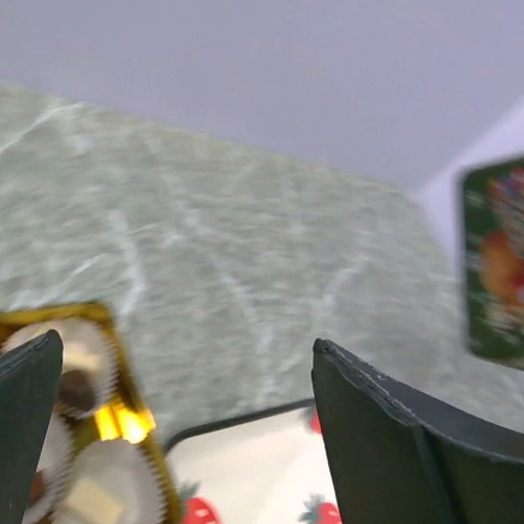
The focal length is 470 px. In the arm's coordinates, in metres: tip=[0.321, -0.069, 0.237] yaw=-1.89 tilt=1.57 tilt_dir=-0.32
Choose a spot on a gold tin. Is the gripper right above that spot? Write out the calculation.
Gold tin: at (124, 417)
Where the gripper would land: (40, 502)
Error right in the image ≈ 0.046 m
Error up in the image ≈ 0.066 m
Image right, in the arm's axes = (cos(yaw), sin(yaw)) = (cos(-1.89), sin(-1.89)) = (-0.314, -0.949)
Image up, in the arm's axes = (-sin(yaw), cos(yaw)) = (0.949, -0.314)
Move = error right × image right + error up × image up = 0.046 × (-0.314, -0.949) + 0.066 × (0.949, -0.314) = (0.048, -0.064) m
Target = tip + move = (0.321, -0.069) + (0.048, -0.064) = (0.369, -0.133) m
Distance to move = √(0.048² + (-0.064)²) = 0.080 m
Lined up (within 0.02 m)? 0.080 ≥ 0.02, so no
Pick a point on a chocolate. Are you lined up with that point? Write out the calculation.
Chocolate: at (76, 391)
Where the gripper would land: (40, 502)
Error right in the image ≈ 0.007 m
Error up in the image ≈ 0.077 m
Image right, in the arm's axes = (cos(yaw), sin(yaw)) = (cos(-1.89), sin(-1.89)) = (-0.314, -0.949)
Image up, in the arm's axes = (-sin(yaw), cos(yaw)) = (0.949, -0.314)
Move = error right × image right + error up × image up = 0.007 × (-0.314, -0.949) + 0.077 × (0.949, -0.314) = (0.071, -0.031) m
Target = tip + move = (0.321, -0.069) + (0.071, -0.031) = (0.392, -0.100) m
Distance to move = √(0.071² + (-0.031)²) = 0.077 m
Lined up (within 0.02 m)? 0.077 ≥ 0.02, so no
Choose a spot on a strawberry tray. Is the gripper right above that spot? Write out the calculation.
Strawberry tray: at (251, 477)
Where the gripper would land: (40, 502)
Error right in the image ≈ 0.172 m
Error up in the image ≈ 0.050 m
Image right, in the arm's axes = (cos(yaw), sin(yaw)) = (cos(-1.89), sin(-1.89)) = (-0.314, -0.949)
Image up, in the arm's axes = (-sin(yaw), cos(yaw)) = (0.949, -0.314)
Move = error right × image right + error up × image up = 0.172 × (-0.314, -0.949) + 0.050 × (0.949, -0.314) = (-0.007, -0.179) m
Target = tip + move = (0.321, -0.069) + (-0.007, -0.179) = (0.314, -0.248) m
Distance to move = √((-0.007)² + (-0.179)²) = 0.179 m
Lined up (within 0.02 m)? 0.179 ≥ 0.02, so no
